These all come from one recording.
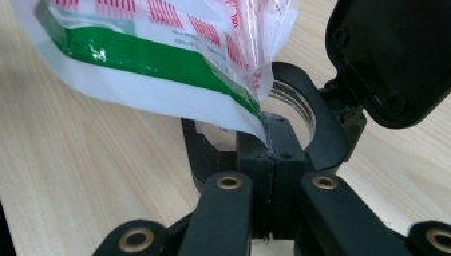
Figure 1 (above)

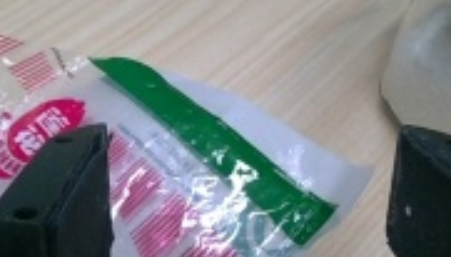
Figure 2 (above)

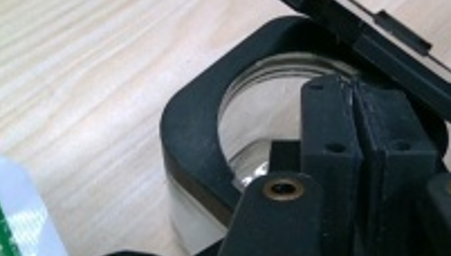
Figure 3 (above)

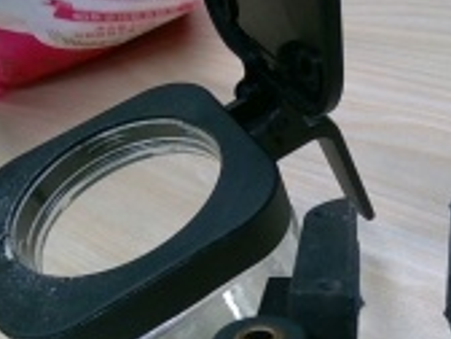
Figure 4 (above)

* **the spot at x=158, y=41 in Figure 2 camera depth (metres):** 0.228
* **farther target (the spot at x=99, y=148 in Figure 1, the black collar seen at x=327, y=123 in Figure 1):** spot at x=99, y=148 in Figure 1
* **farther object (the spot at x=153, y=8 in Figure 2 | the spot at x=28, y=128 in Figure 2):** spot at x=153, y=8 in Figure 2
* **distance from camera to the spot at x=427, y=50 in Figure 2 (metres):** 0.174
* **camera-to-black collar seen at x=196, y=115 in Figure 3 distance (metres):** 0.138
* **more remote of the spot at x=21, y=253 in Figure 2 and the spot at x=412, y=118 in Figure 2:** spot at x=412, y=118 in Figure 2
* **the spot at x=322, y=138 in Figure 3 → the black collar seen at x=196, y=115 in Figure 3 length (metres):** 0.061
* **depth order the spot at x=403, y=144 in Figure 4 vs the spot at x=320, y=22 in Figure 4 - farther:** spot at x=403, y=144 in Figure 4
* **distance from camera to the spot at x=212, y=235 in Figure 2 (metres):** 0.121
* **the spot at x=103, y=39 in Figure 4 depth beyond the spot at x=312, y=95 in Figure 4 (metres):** 0.201
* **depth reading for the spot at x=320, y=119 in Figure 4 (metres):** 0.166
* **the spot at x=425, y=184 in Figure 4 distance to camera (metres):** 0.235
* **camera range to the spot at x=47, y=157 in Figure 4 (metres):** 0.182
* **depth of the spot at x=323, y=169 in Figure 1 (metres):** 0.122
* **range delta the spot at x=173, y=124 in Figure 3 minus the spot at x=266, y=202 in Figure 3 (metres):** 0.065
